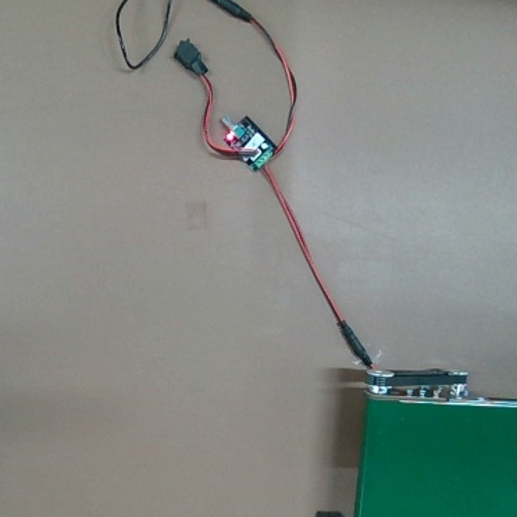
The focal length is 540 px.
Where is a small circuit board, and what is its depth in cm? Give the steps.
Position in the image: (246, 136)
Edges: (225, 118), (267, 161)
Span in the image = sqrt((267 - 225)^2 + (161 - 118)^2) = 60 px
Actual span ≈ 6.3 cm
Distance = focal length * actual span / span in the image = 540 * 6.3 / 60 = 56.7 cm
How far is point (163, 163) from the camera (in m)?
0.57
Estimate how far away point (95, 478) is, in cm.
61.4
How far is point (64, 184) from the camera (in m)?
0.57
